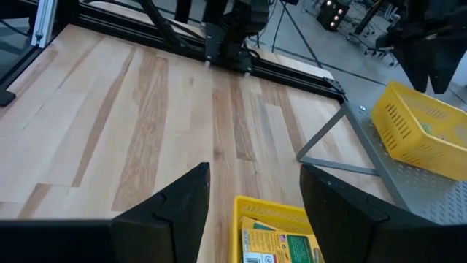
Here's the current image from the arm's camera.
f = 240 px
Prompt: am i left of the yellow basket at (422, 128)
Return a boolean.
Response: true

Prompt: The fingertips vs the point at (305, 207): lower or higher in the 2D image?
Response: higher

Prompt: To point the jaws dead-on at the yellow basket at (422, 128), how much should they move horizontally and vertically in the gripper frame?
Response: right: 20.5 cm and down: 3.5 cm

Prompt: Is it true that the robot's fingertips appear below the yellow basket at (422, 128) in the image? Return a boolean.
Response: true

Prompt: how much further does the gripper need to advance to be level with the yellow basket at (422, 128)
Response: 15.8 cm

